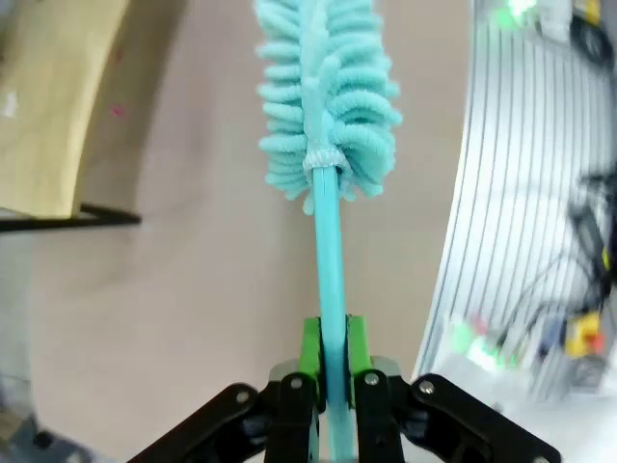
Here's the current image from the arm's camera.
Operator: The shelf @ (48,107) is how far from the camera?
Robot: 248 mm.
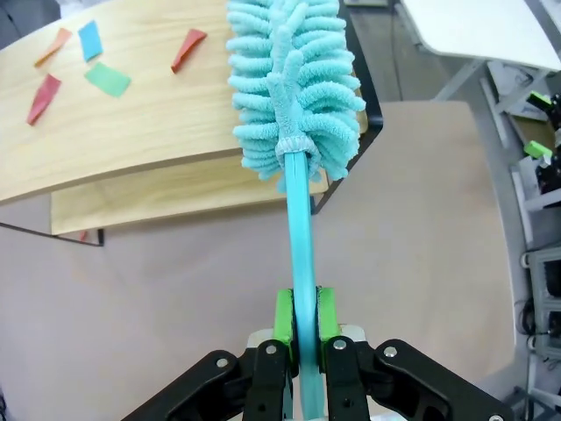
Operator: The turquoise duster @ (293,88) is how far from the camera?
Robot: 126 mm.
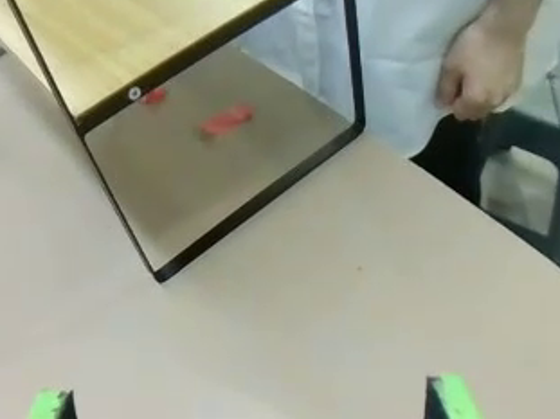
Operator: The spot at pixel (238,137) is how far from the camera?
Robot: 536 mm.
